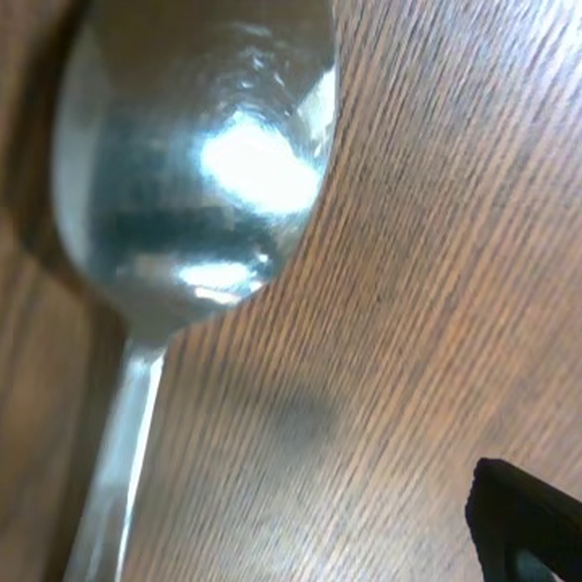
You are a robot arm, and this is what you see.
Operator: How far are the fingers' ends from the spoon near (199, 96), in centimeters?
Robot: About 6.6 centimeters.
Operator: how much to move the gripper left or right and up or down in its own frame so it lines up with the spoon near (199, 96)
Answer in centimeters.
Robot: Left: 0.2 centimeters, up: 6.5 centimeters.
